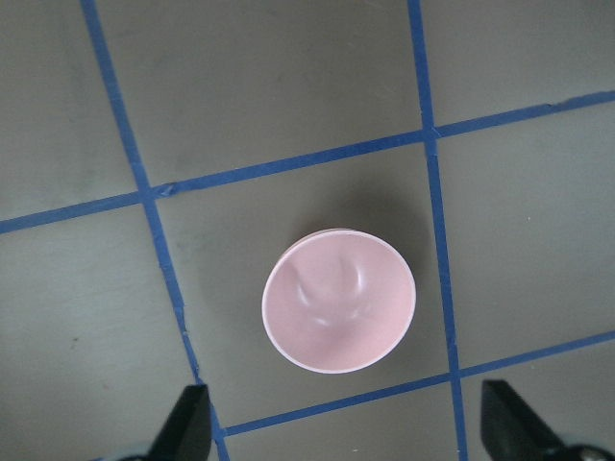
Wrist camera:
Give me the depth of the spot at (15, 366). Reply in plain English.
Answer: The estimated depth of the spot at (15, 366) from the camera is 37.8 centimetres.
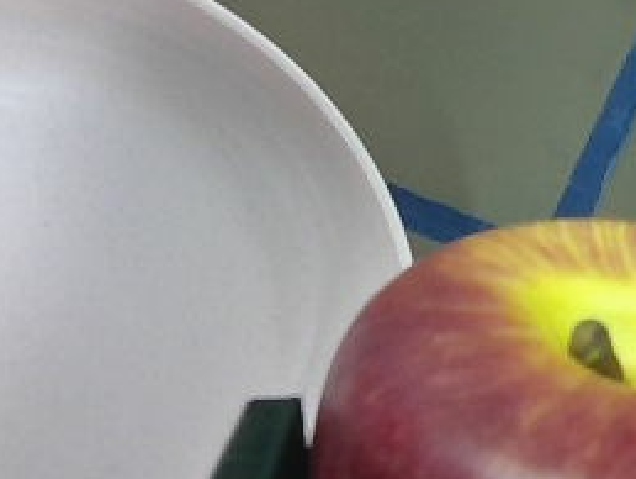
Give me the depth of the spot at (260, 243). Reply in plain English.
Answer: The estimated depth of the spot at (260, 243) from the camera is 29.8 centimetres.
